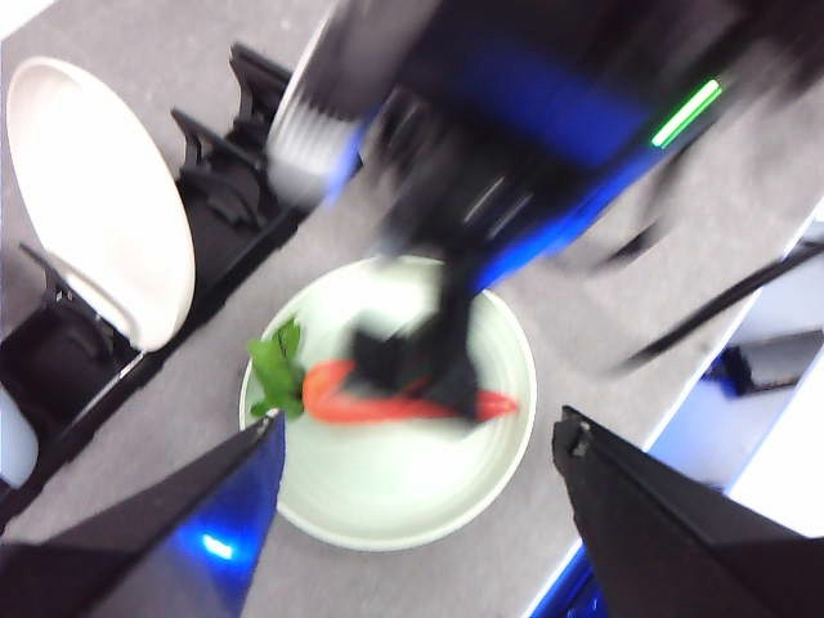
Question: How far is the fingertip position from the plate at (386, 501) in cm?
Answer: 26.4cm

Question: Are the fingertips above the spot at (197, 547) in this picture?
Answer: yes

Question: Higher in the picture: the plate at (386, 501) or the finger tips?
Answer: the finger tips

